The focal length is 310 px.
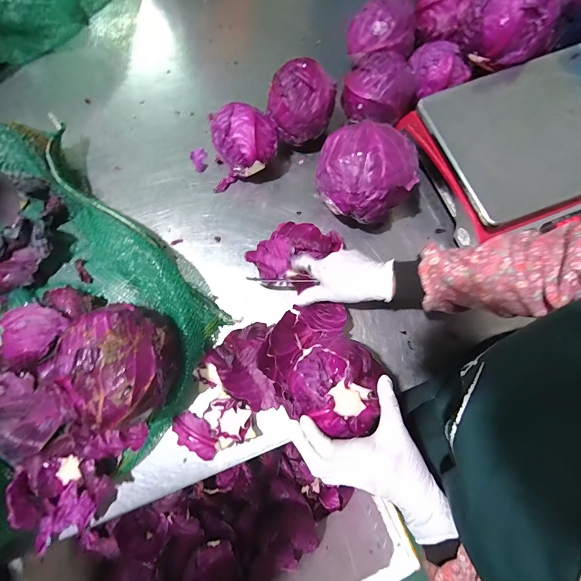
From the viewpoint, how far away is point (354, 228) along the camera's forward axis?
0.53 meters

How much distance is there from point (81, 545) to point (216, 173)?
0.78 meters

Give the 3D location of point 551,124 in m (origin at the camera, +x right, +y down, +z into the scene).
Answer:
(0.368, -0.234, 0.433)

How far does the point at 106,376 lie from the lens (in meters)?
0.34

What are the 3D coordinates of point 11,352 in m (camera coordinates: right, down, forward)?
(-0.406, 0.090, 0.447)

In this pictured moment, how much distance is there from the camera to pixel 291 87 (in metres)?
0.47

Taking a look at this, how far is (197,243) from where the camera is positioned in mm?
519

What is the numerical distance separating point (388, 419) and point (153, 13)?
85.8cm

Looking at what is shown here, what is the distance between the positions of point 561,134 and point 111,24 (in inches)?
33.17

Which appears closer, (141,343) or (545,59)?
(141,343)

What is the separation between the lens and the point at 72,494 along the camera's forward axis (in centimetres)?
41.4

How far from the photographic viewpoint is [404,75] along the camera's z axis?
0.48 metres

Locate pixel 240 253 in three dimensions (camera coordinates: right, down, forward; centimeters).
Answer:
(-8.3, -6.3, 51.6)

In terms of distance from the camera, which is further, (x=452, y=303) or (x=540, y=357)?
(x=452, y=303)

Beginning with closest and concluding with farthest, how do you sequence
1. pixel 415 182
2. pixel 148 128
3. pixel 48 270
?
pixel 415 182 → pixel 48 270 → pixel 148 128

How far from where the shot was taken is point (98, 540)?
0.64 meters

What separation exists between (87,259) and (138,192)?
14.4cm

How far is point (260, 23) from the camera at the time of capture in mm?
630

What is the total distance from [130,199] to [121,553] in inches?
27.99

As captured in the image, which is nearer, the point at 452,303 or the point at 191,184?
the point at 452,303

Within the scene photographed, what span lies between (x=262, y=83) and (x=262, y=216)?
28.7cm

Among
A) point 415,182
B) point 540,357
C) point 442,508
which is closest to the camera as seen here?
point 540,357

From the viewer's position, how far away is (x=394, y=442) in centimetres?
33.1
